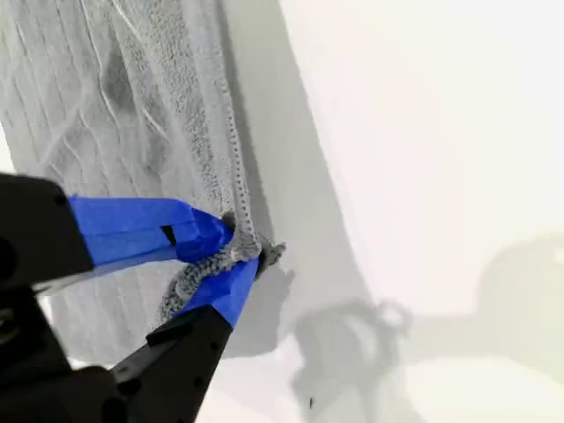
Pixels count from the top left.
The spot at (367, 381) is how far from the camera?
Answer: about 0.183 m
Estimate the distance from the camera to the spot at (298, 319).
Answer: about 0.195 m
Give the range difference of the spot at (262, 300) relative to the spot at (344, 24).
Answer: about 0.044 m
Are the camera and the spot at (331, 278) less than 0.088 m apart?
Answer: no
